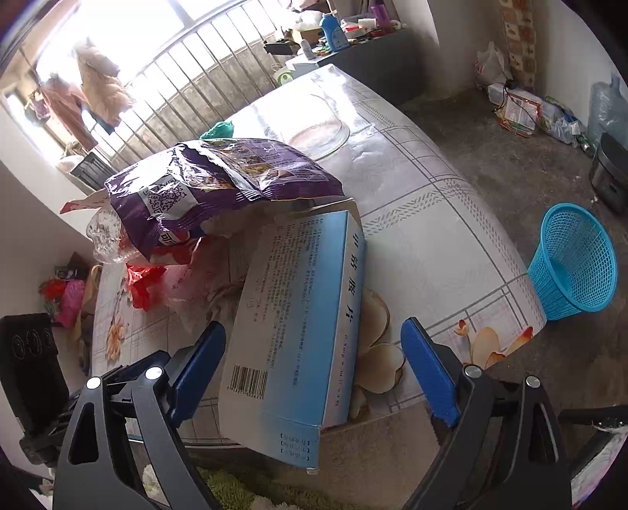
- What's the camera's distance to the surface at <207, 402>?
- Around 17.6 centimetres
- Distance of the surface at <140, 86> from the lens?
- Around 130.9 centimetres
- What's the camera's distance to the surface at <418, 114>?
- Around 93.9 centimetres
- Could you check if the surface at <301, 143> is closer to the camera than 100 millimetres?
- No
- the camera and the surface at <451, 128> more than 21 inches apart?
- Yes
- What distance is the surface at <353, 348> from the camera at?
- Around 14.1 centimetres
